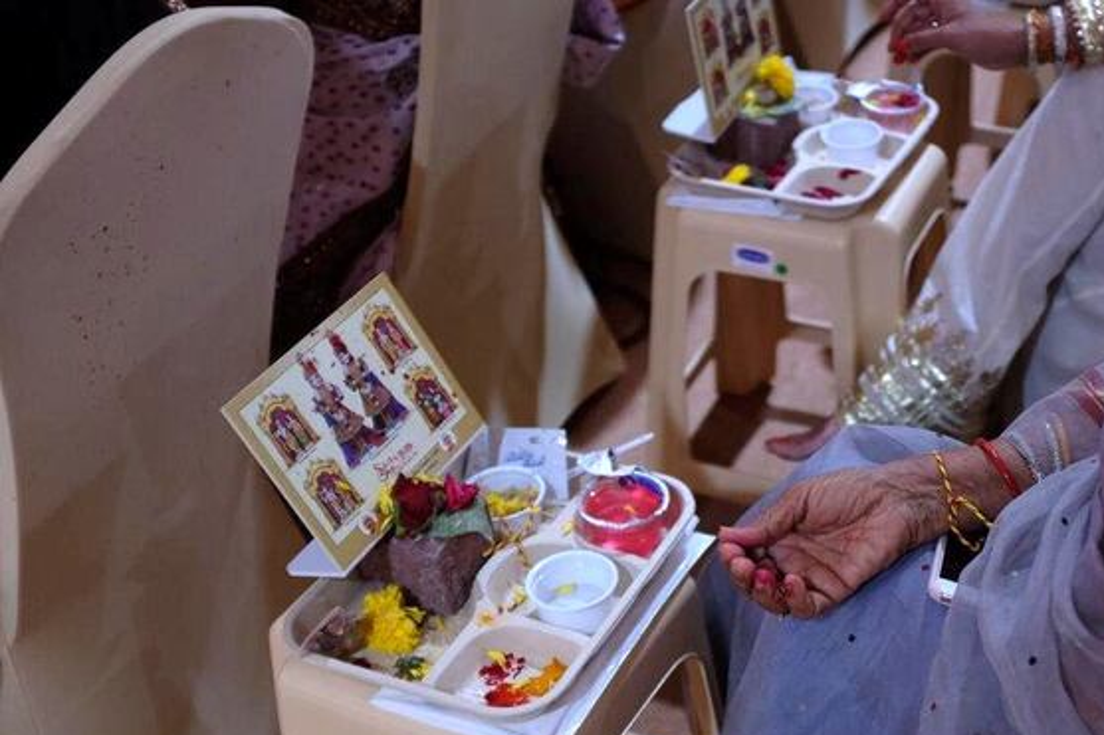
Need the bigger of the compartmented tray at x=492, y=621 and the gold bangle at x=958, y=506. The compartmented tray.
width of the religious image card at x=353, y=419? Approx. 0.16 m.
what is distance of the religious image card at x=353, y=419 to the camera Approx. 1.29 m.
